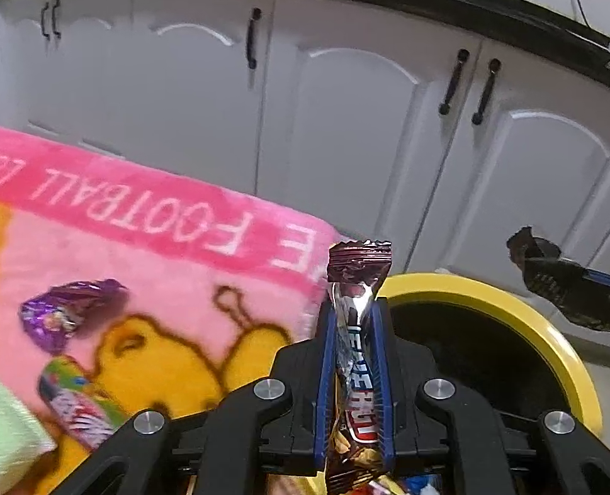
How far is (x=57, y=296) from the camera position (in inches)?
8.12

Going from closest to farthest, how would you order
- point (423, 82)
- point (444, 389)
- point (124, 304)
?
point (444, 389)
point (124, 304)
point (423, 82)

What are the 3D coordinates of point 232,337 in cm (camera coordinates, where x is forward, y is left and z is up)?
(23.6, 4.6, -5.6)

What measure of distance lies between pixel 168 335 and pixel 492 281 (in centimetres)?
77.6

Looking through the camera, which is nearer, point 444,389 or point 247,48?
point 444,389

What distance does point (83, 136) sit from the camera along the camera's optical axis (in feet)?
3.57

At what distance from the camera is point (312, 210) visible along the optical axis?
0.89m

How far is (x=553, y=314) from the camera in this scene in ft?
2.63

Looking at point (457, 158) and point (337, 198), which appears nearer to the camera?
point (457, 158)

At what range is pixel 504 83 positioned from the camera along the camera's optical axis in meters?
0.55

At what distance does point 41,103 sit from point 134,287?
1.30 m

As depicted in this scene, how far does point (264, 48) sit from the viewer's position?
2.259 feet

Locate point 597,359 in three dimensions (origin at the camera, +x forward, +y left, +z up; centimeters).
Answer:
(84.5, -82.1, -34.1)

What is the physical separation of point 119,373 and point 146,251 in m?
0.10

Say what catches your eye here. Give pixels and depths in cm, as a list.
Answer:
- pink blanket [148, 227]: 30.0 cm
- brown snack-bar wrapper [357, 378]: 10.0 cm

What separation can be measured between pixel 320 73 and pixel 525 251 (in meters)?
0.62

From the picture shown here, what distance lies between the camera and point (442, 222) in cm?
77.6

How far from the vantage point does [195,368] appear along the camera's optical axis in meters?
0.22
